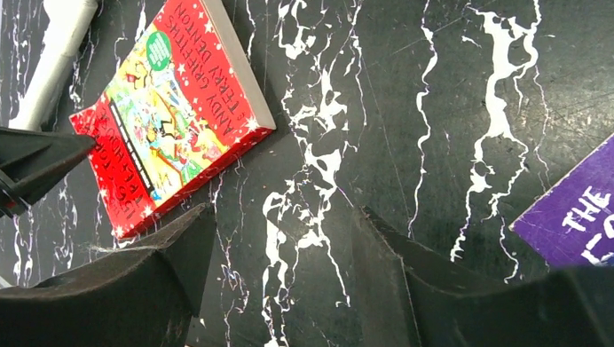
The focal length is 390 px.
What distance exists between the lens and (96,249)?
409 mm

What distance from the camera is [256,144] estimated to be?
0.279 m

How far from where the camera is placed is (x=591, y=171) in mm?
151

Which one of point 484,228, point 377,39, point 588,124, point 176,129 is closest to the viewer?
point 588,124

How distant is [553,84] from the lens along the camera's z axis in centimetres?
17.7

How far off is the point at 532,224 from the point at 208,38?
232mm

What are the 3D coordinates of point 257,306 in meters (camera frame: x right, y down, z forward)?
(-0.036, 0.096, 0.279)

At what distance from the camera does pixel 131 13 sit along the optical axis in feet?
1.215

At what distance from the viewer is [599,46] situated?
0.167m

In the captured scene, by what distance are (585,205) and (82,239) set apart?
461 mm

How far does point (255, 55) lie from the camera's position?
10.99 inches

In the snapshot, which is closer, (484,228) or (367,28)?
(484,228)

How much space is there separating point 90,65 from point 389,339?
445 mm

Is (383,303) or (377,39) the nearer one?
(383,303)

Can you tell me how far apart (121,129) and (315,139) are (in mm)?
196

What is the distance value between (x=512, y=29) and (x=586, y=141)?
0.205 ft

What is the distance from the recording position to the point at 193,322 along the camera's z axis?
0.319 meters

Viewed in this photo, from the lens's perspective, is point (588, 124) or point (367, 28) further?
point (367, 28)

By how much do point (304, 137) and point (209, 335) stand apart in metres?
0.180

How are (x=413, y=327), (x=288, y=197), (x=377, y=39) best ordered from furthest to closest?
1. (x=288, y=197)
2. (x=377, y=39)
3. (x=413, y=327)

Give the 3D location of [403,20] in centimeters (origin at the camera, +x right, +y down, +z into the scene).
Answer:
(5.4, -8.6, 21.6)

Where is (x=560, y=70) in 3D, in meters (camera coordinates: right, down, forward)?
(0.115, -0.047, 0.175)

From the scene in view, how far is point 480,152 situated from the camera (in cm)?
19.5
